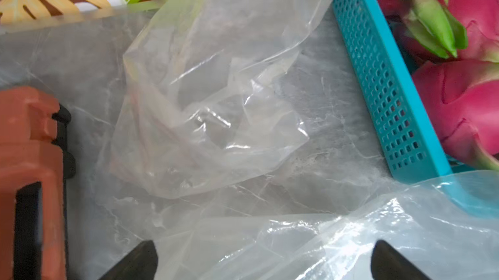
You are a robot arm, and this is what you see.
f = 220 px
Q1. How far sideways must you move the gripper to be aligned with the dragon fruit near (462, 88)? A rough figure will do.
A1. In the left-right direction, the dragon fruit near (462, 88) is displaced from the claw by 0.19 m right.

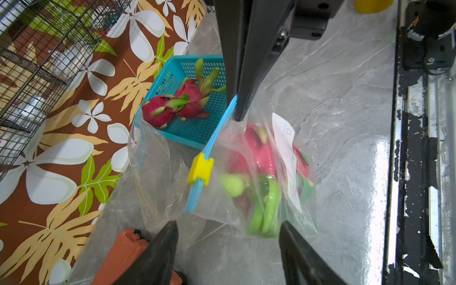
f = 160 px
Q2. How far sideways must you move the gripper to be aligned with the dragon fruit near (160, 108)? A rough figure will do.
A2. In the left-right direction, the dragon fruit near (160, 108) is displaced from the claw by 0.18 m left.

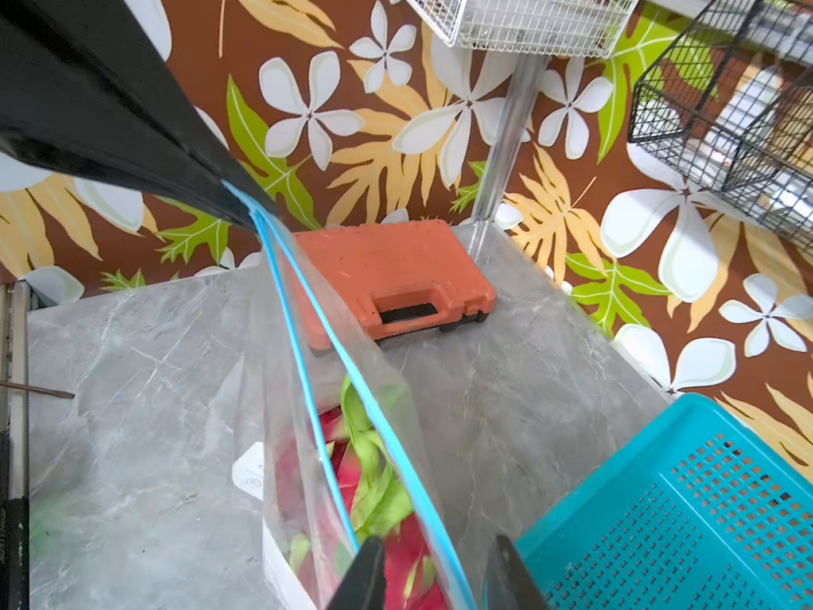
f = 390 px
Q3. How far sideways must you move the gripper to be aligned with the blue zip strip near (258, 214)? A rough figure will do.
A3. In the left-right direction, the blue zip strip near (258, 214) is displaced from the claw by 0.06 m left.

